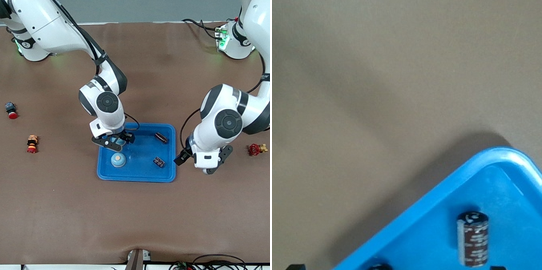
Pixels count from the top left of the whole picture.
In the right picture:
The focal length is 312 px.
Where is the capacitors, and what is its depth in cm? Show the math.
Position in the image: (475, 238)
Edge pixels: (473, 211), (473, 267)
Apparent size = 267 - 211 = 56 px
Physical size ≈ 5.2 cm
Distance from the camera = focal length * physical size / apparent size = 312 * 5.2 / 56 = 29.0 cm
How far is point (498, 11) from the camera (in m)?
0.261
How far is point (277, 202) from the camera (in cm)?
31.0
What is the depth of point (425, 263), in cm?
32.8
